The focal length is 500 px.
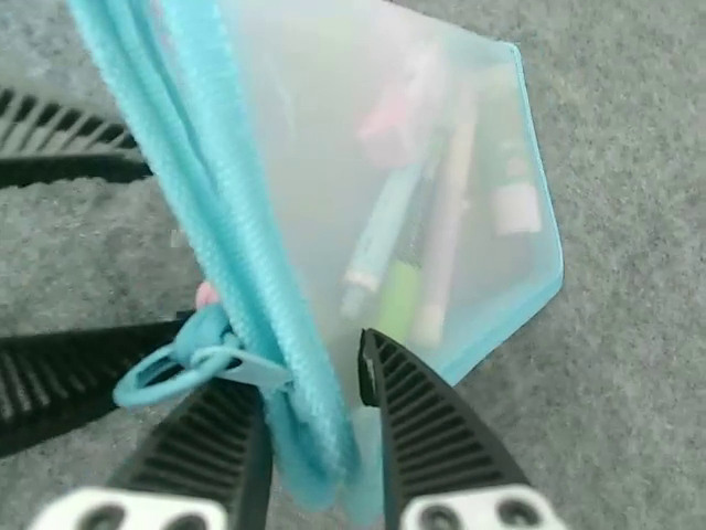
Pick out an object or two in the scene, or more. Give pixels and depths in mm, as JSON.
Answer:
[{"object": "pouch", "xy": [364, 145], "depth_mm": 213}]

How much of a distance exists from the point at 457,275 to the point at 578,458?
0.110 metres

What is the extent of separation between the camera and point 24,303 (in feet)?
0.713

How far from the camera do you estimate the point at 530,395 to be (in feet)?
0.802

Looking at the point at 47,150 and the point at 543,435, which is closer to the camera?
the point at 47,150

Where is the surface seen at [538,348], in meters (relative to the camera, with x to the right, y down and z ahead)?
(0.088, 0.042, 0.250)

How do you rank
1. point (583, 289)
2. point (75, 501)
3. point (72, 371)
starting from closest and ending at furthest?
point (75, 501)
point (72, 371)
point (583, 289)

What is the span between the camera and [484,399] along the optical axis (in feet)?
0.789

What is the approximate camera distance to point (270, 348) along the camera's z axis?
0.103 m

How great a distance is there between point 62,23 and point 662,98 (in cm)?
33.3

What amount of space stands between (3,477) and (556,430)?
246 mm

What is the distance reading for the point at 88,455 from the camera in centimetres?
21.0

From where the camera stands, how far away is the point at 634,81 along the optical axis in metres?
0.300

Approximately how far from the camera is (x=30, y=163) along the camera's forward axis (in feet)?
0.377

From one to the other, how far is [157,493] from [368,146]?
0.166 metres

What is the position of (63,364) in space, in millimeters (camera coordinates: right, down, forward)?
(-64, 21, 107)

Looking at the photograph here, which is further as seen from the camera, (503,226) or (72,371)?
(503,226)

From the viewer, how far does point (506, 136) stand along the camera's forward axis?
0.858 ft
